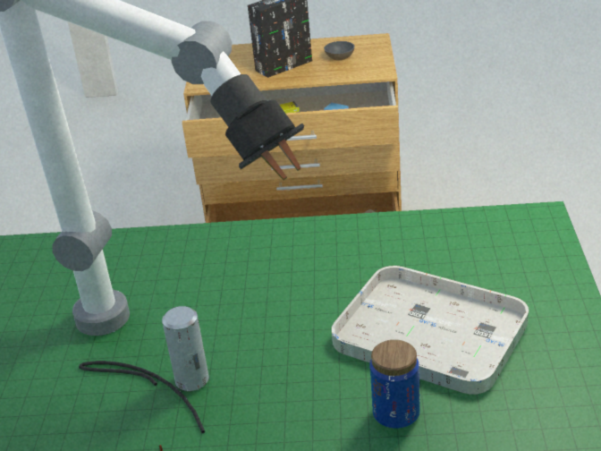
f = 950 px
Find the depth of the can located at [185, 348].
I'd estimate 1.4 m.

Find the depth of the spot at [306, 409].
I'd estimate 1.4 m.

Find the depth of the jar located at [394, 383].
I'd estimate 1.3 m.

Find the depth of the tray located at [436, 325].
I'd estimate 1.6 m.

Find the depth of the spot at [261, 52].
I'd estimate 2.6 m.

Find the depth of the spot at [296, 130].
I'd estimate 1.4 m.

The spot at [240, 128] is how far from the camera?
1.4 m from the camera.

